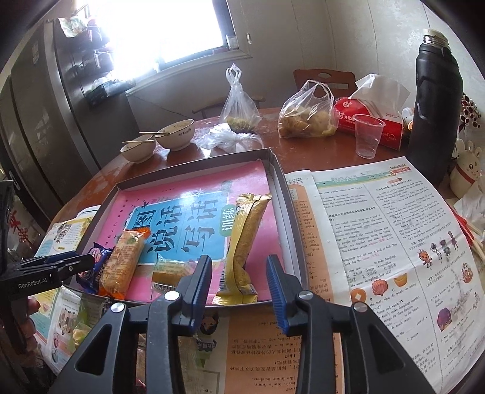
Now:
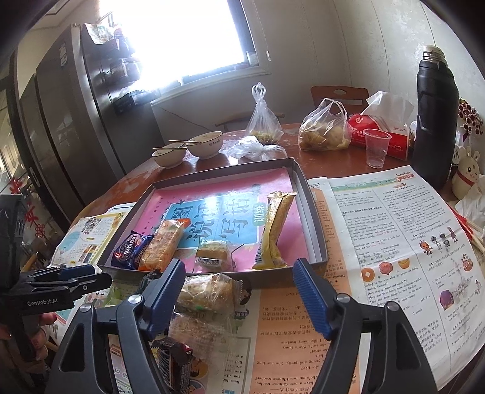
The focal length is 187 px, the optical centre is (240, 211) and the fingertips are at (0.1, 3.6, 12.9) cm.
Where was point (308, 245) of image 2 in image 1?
[286, 259]
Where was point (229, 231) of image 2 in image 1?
[193, 242]
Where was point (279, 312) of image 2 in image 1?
[250, 345]
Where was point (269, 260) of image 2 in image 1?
[235, 289]
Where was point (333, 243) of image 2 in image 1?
[317, 257]
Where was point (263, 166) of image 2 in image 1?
[235, 159]
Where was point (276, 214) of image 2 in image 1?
[244, 228]
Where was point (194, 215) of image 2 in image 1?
[156, 221]
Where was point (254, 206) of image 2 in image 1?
[222, 209]
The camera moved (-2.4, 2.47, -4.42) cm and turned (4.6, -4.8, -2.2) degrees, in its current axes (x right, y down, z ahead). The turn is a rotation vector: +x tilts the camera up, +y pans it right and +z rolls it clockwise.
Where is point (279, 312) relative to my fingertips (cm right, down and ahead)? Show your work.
Match in image 1: (250, 345)
Lens distortion: too large to triangulate
Estimated depth ≈ 16.3 cm
Right of the camera ≈ 3.8 cm
Down from the camera ≈ 10.0 cm
From the fingertips = (right, down, depth) − fingertips = (3.8, 10.0, 16.3) − (0.1, 3.6, 12.9) = (3.7, 6.4, 3.4) cm
Would closing now pinch that exact spot? no
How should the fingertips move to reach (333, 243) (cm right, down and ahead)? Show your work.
Match in image 1: (317, 257)
Lens distortion: large, but it mostly cancels out here
Without the rotation = (317, 257) rotated by (-4.6, 4.8, 2.2) degrees = (336, 279)
Parallax in y = 279 − 243 = 36 px
Pixels from centre = 279 − 211 = 68 px
Depth = (focal length × move down − pixels from centre × move ahead) ÷ parallax = (187 × 2.47 − 68 × (-4.42)) ÷ 36 = (461.89 − (-300.56)) ÷ 36 = 762.45 ÷ 36 = 21.2 cm
Right of the camera ≈ 11.7 cm
Down from the camera ≈ 3.9 cm
From the fingertips = (right, down, depth) − fingertips = (11.7, 3.9, 21.2) − (0.1, 3.6, 12.9) = (11.6, 0.3, 8.3) cm
Would closing now pinch that exact spot? no
